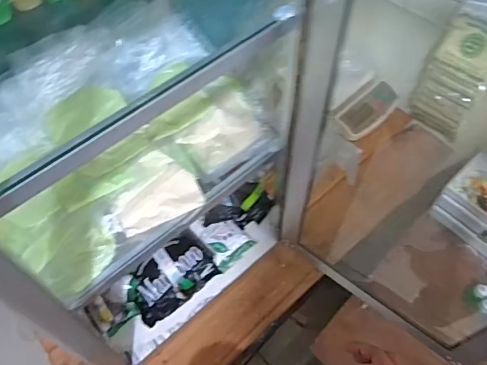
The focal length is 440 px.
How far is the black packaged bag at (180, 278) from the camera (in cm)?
64.3
